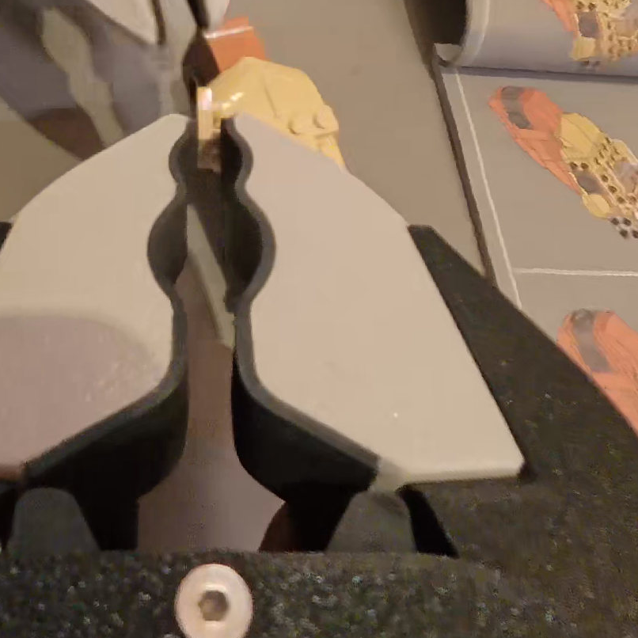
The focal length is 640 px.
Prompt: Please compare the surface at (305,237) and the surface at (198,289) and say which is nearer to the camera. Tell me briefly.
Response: Going with the surface at (305,237).

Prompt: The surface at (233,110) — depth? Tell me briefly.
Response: 172 mm.

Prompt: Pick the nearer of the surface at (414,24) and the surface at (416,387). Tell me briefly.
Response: It's the surface at (416,387).

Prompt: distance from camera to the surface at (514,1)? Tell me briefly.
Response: It's 237 mm away.

